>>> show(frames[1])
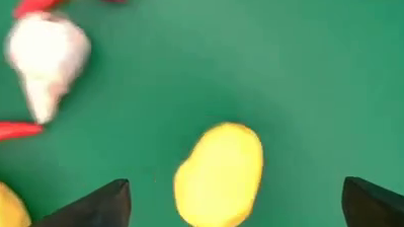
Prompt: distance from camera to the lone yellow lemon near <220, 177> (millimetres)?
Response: 192

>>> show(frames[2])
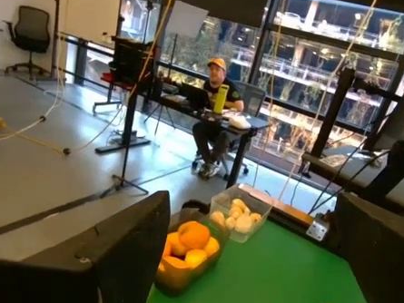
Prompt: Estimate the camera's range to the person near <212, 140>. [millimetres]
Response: 2840

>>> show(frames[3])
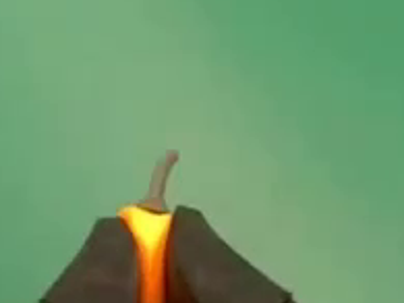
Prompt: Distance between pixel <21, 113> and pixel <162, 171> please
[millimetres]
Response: 47

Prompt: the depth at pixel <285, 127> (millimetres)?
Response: 202

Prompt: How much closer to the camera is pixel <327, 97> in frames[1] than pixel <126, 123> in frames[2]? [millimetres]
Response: 2722

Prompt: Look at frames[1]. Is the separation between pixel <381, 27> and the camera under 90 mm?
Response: no

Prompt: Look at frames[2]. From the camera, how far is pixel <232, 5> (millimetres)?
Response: 3375

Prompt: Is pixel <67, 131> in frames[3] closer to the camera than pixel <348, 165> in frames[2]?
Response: yes

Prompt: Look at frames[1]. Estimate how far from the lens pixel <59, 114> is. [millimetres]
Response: 229

